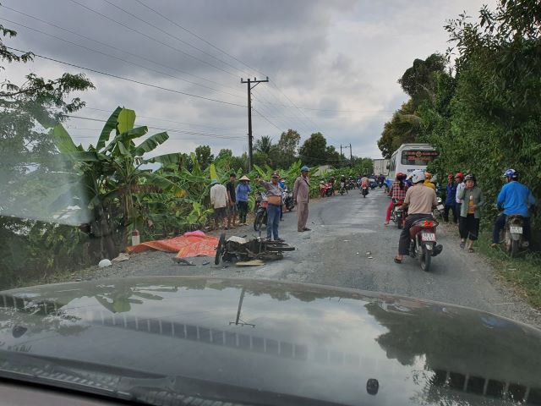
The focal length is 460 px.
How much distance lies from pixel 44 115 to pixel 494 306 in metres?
9.06

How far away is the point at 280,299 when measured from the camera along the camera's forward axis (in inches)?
104

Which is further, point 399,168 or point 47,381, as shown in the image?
point 399,168

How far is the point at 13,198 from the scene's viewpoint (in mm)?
9477

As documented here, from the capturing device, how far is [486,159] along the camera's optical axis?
36.4 ft

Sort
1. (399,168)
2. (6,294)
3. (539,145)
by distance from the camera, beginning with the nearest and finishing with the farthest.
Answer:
(6,294)
(539,145)
(399,168)

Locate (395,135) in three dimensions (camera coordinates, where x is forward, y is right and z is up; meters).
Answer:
(43.31, 11.73, 6.32)

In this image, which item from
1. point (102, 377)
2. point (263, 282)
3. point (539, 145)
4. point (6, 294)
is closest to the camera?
point (102, 377)

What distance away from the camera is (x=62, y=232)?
1066cm

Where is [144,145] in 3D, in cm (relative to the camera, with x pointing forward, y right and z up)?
(1162, -319, 146)

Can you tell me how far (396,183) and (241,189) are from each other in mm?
5360

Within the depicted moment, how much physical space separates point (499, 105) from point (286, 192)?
14.2m

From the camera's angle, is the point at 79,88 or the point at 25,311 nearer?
the point at 25,311

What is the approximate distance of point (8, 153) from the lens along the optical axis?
29.0 ft

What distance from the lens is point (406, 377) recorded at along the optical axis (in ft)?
5.14

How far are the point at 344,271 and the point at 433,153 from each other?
56.6 feet

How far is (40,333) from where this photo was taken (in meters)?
1.84

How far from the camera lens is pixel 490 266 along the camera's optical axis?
8.41 meters

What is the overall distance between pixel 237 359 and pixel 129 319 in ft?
2.19

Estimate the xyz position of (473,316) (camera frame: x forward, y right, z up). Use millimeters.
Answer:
(2527, 1116, -624)

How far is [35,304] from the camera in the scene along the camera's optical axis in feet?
7.44

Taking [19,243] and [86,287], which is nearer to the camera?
[86,287]

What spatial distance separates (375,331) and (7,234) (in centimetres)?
953
